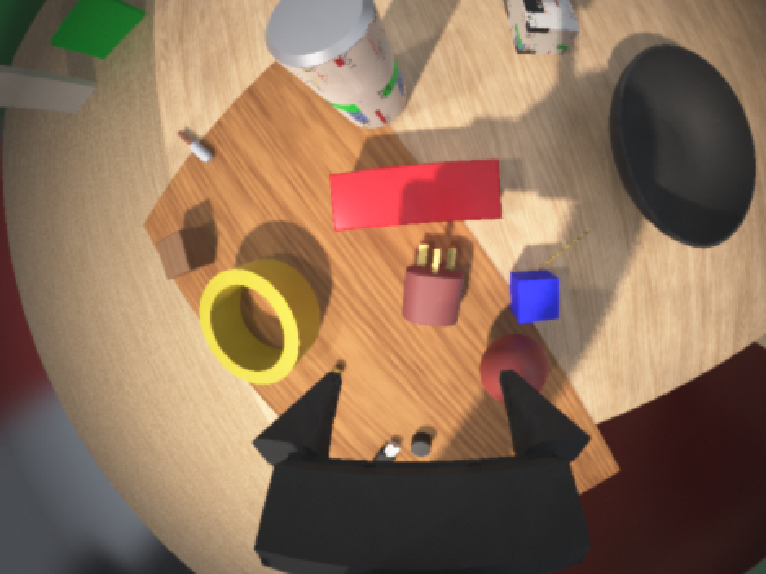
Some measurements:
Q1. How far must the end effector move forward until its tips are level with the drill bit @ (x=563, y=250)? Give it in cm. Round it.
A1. Around 12 centimeters.

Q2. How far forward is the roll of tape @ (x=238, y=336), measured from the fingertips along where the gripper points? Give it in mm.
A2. Around 102 millimeters.

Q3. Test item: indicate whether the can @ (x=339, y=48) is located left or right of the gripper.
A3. Left.

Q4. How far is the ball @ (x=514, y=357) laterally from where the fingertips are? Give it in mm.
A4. Right: 68 millimeters.

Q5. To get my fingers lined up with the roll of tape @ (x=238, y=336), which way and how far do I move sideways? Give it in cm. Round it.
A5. Left: 17 centimeters.

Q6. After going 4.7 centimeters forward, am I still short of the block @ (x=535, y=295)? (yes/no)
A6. Yes.

